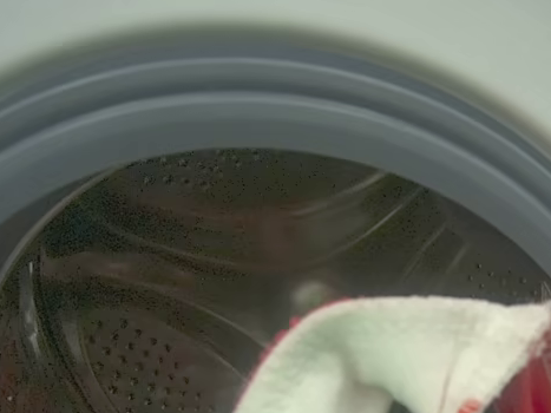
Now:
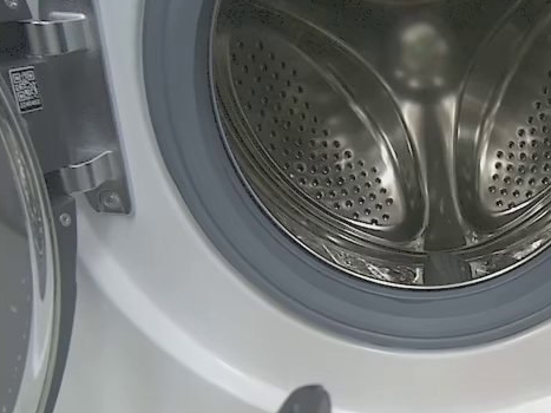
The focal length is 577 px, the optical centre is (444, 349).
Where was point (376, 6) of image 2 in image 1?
[257, 272]
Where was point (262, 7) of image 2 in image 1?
[120, 283]
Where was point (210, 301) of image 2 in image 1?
out of view
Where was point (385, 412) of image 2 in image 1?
out of view
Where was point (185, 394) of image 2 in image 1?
out of view
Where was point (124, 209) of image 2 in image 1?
out of view
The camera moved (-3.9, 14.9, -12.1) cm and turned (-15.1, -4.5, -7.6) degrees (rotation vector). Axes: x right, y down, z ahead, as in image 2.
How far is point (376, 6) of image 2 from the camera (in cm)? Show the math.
Same point in image 1: (257, 272)
Lens distortion: too large to triangulate
Estimated depth ≈ 64.4 cm
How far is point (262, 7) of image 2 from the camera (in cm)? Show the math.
Same point in image 1: (120, 283)
Lens distortion: too large to triangulate
Estimated depth ≈ 64.6 cm
